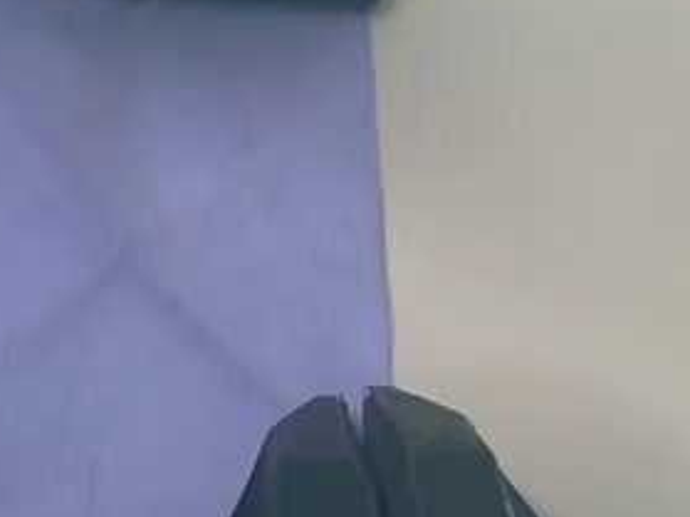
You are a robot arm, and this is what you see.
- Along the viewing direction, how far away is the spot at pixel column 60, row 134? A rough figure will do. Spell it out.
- four inches
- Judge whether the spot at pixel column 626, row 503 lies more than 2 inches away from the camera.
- yes
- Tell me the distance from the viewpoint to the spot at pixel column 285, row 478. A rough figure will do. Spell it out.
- three inches
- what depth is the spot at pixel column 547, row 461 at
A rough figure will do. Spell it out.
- four inches
